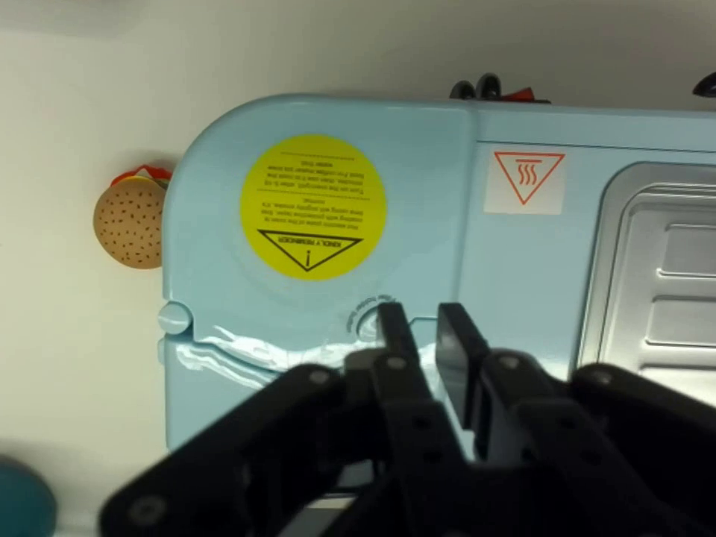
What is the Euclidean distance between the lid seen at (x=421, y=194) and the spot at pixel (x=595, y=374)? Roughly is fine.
13cm
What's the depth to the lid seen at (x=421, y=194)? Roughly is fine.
24cm
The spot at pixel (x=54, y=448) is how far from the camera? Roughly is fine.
49cm
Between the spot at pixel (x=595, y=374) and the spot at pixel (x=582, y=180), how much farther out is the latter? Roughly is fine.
13cm
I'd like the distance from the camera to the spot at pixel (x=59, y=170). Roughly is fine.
43cm
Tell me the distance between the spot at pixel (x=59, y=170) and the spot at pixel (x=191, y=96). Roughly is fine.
12cm
